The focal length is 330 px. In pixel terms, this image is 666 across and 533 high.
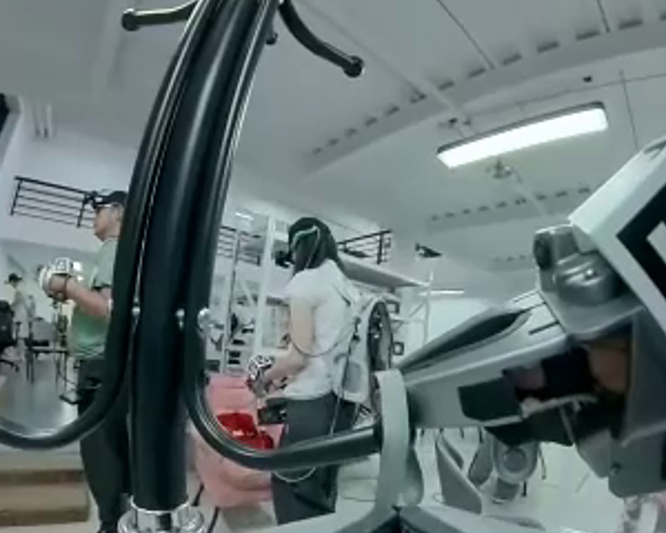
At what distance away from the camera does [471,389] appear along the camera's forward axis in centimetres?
12.5

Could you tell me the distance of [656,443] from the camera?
9.3cm

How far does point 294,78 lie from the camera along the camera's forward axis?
7.752ft

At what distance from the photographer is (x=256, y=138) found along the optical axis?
3.12 m

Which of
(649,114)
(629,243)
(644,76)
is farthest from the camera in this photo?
(649,114)

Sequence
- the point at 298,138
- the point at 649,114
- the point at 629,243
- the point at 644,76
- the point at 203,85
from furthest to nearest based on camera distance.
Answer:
1. the point at 298,138
2. the point at 649,114
3. the point at 644,76
4. the point at 203,85
5. the point at 629,243

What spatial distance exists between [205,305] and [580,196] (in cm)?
396.5

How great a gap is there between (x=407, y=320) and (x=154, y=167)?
11.811 ft

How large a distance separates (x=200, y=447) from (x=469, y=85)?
2.71 metres

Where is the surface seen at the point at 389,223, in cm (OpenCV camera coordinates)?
(71.8, -57.3, 435.2)

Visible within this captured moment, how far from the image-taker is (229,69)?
218mm

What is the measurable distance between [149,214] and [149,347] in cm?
7.5

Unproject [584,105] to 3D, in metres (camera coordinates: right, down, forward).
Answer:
(1.409, -1.035, 1.612)

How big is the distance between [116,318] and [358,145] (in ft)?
9.39

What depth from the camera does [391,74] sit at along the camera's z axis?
2191 mm

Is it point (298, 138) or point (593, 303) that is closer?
point (593, 303)

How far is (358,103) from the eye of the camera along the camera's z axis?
253.4 cm

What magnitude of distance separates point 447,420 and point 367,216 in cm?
428.2

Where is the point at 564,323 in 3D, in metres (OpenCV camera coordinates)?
(0.089, 0.019, 0.109)

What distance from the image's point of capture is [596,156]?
2.41 meters

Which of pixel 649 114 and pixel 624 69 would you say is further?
pixel 649 114

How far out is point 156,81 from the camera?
7.874ft
